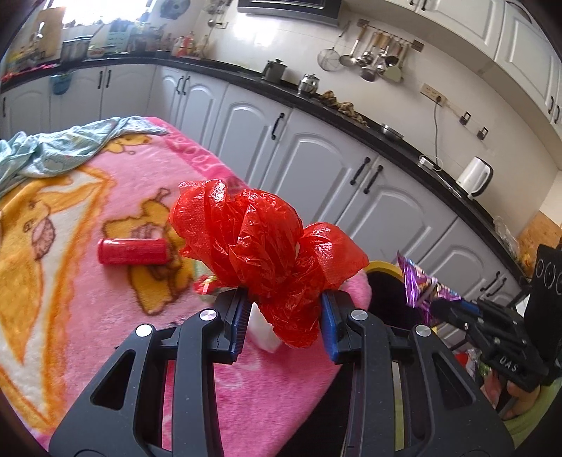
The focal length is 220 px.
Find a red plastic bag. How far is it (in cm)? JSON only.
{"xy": [250, 238], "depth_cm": 8.4}
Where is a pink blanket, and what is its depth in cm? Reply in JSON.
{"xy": [122, 186], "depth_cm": 29.8}
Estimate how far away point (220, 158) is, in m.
1.112
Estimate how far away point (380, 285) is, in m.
0.535
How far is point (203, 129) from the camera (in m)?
1.098
